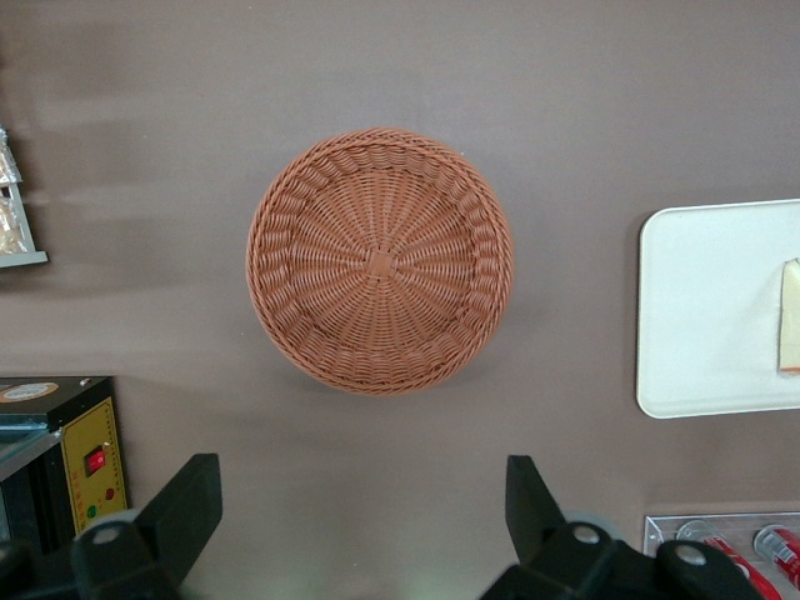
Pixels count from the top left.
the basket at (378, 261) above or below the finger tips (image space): above
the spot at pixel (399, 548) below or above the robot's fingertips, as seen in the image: below
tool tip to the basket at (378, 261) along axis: 0.423m
